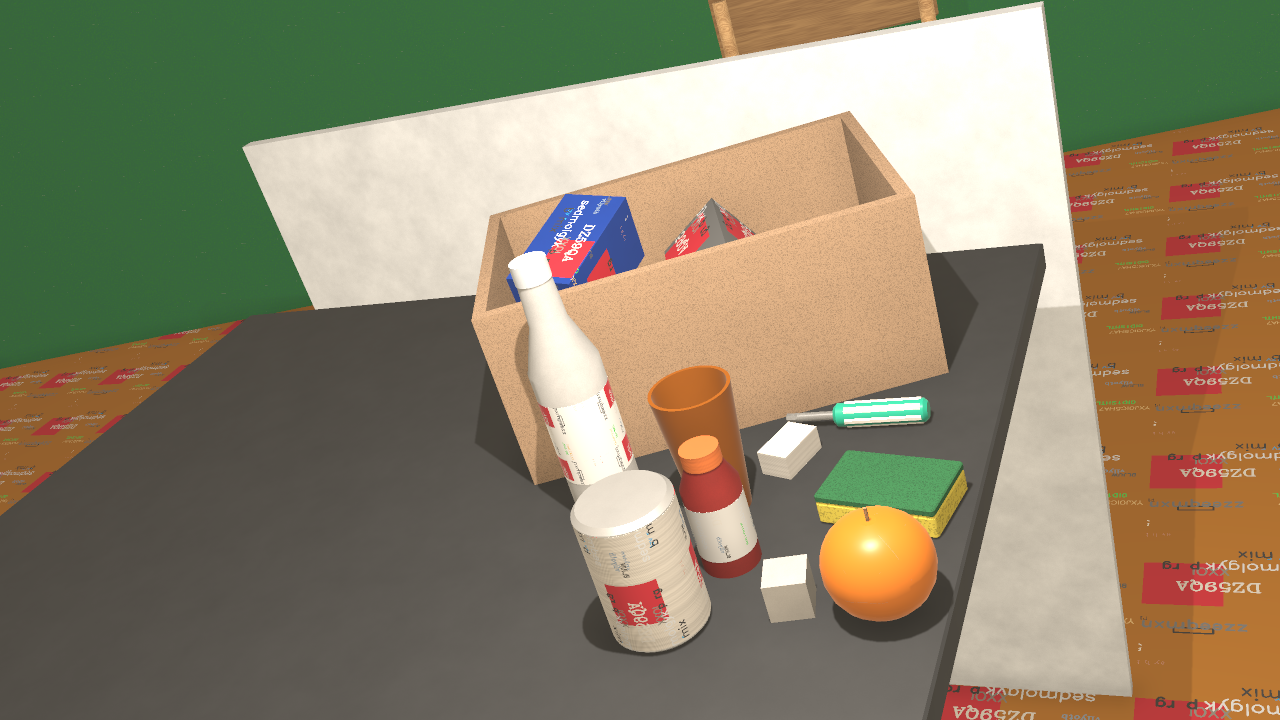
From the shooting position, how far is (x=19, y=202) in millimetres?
3957

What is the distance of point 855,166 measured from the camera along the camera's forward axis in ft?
3.95

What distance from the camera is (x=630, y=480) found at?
84.9cm

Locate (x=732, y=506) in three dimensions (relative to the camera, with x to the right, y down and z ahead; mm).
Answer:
(67, 105, 877)

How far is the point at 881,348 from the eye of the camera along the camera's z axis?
1053mm

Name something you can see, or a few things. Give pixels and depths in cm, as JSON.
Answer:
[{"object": "sponge", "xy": [893, 487], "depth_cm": 89.9}, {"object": "screwdriver", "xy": [872, 412], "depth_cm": 101.4}]

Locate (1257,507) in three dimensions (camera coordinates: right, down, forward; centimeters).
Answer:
(97.1, 23.2, 191.7)

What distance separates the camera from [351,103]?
11.825 ft

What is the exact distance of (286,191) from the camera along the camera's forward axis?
68.87 inches

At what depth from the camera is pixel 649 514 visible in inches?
31.76

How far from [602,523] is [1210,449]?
1606 millimetres

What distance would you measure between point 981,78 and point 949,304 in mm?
285

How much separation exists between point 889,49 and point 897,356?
42.7cm

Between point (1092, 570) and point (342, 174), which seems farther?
point (342, 174)

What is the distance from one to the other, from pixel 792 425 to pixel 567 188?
65.1 cm

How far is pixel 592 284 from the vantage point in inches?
40.06

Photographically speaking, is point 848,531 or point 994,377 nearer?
point 848,531

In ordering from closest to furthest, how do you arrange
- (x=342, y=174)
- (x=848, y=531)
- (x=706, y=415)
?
(x=848, y=531)
(x=706, y=415)
(x=342, y=174)
